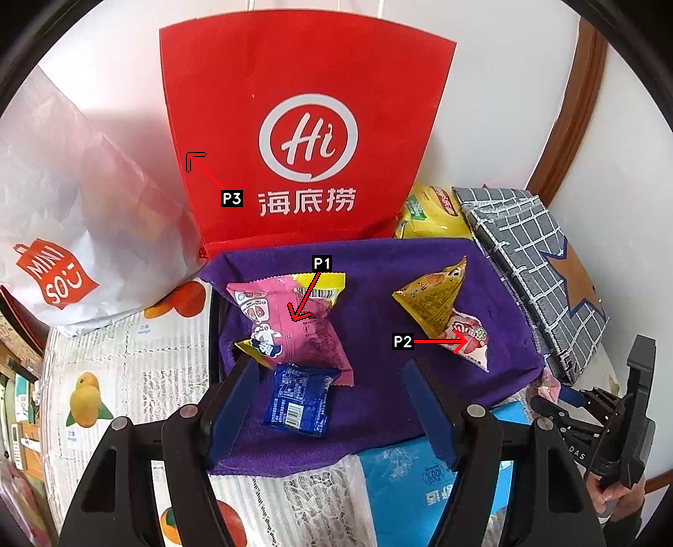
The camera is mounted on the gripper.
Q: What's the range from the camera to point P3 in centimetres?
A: 16.2 cm
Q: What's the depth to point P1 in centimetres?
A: 18.7 cm
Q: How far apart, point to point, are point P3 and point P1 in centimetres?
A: 15.9 cm
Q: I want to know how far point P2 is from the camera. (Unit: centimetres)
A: 23.1 cm
